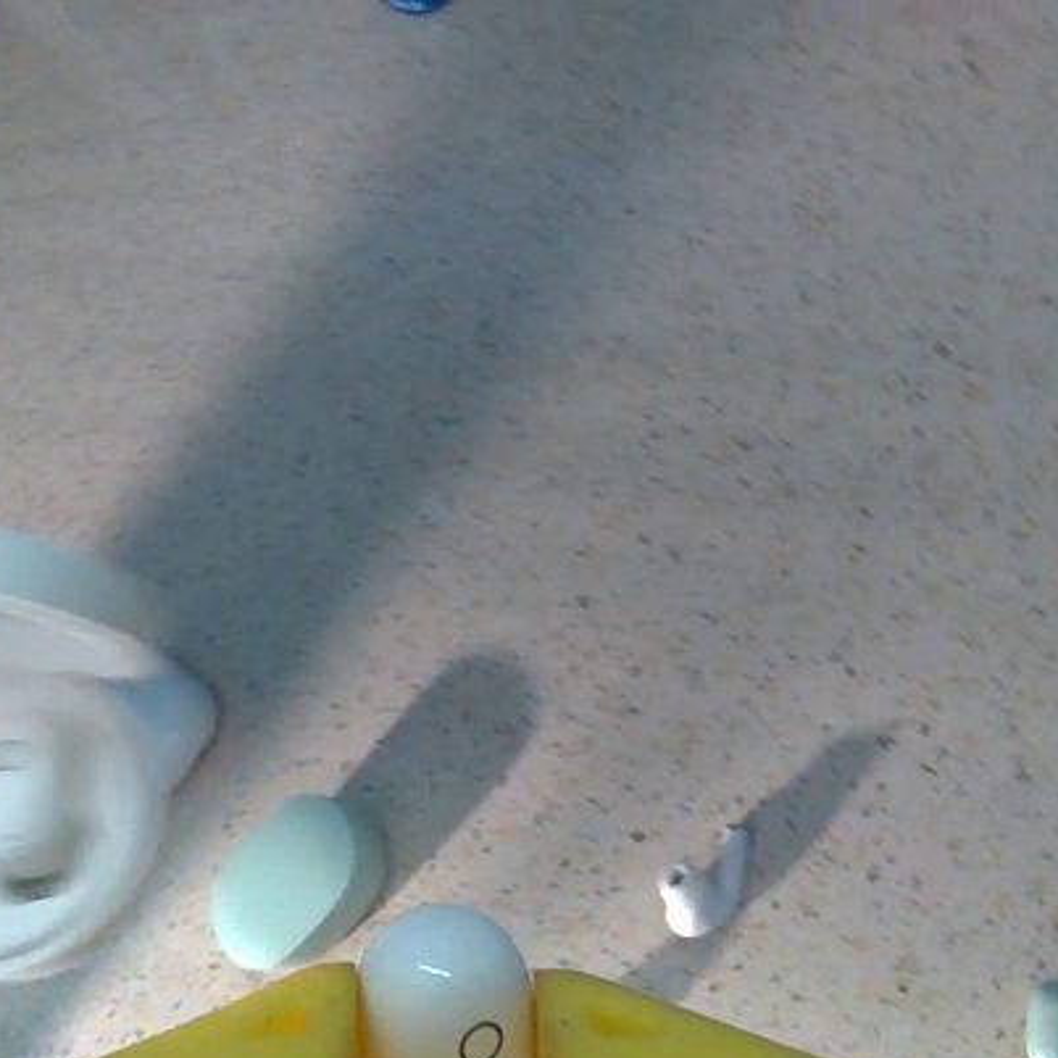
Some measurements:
Q: Reading the picture like a line of English text, which of the loose earbud located at (709, 890) or the held earbud located at (446, 1048) would you reach last?
1. the loose earbud
2. the held earbud
A: 1
Q: If the true camera distance of the loose earbud located at (709, 890) were mistakenly recorded as the distance of the held earbud located at (446, 1048), would the recorded value for the held earbud located at (446, 1048) be too low or too high?
1. too low
2. too high
A: 2
Q: To place a cup beside the held earbud located at (446, 1048) on the side away from the loose earbud located at (709, 890), should it go right or left of the held earbud located at (446, 1048) in the image?
1. left
2. right
A: 1
